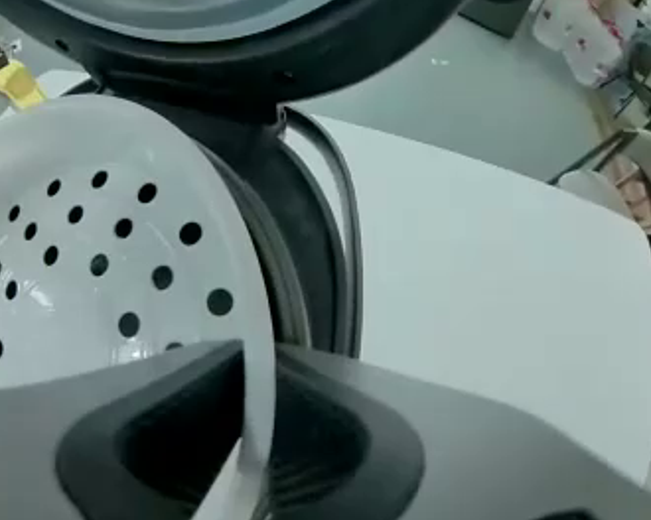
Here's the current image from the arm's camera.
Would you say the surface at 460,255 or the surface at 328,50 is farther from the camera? the surface at 460,255
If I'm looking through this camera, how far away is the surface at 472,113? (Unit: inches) about 57.3 in
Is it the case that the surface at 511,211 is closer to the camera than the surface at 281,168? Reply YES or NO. NO
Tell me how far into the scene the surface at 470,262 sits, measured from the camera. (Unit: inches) about 13.7 in
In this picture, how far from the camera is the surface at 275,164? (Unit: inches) about 5.5 in
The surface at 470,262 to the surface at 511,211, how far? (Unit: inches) about 4.0 in
